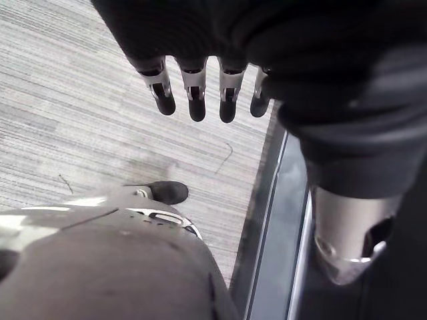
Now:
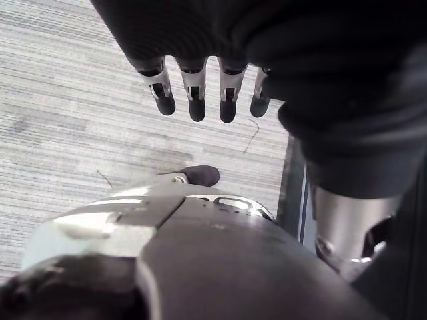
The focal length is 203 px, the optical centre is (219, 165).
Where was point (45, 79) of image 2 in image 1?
[20, 75]
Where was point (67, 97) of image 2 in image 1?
[41, 95]
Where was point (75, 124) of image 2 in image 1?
[44, 124]
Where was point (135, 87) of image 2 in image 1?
[115, 95]
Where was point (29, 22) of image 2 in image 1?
[14, 17]
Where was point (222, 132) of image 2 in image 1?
[197, 151]
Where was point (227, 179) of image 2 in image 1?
[196, 198]
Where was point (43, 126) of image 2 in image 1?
[9, 122]
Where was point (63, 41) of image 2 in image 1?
[47, 40]
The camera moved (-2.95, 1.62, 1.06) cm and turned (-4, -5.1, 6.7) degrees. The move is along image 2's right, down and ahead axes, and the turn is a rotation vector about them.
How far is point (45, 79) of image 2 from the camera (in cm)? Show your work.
Match in image 1: (20, 75)
Lens distortion: small
Corrected for the turn = (20, 75) rotated by (4, 5.1, -6.7) degrees = (39, 88)
Parallax in y = 88 - 79 = 9 px, too small to triangulate
Depth by eye ≈ 52.9 cm
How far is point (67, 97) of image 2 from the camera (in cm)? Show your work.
Match in image 1: (41, 95)
Lens distortion: small
Corrected for the turn = (41, 95) rotated by (4, 5.1, -6.7) degrees = (60, 104)
Parallax in x = 60 - 67 = -7 px, too small to triangulate
Depth by eye ≈ 53.6 cm
